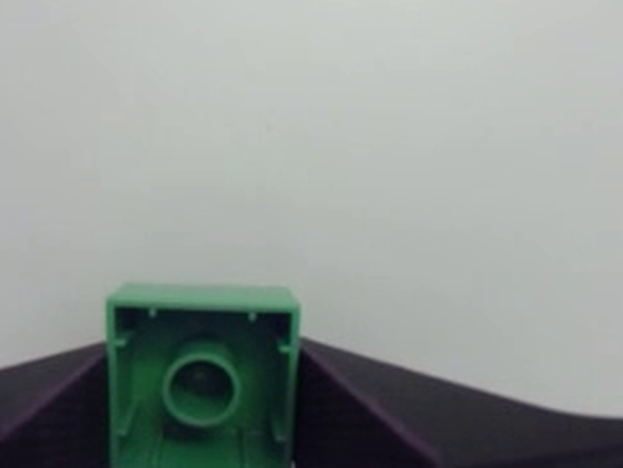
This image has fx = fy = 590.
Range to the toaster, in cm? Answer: no toaster in view
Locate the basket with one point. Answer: not in the image
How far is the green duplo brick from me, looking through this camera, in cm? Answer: 10.5 cm
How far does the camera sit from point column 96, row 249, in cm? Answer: 13.3 cm
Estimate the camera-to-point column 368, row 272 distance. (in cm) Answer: 14.0 cm
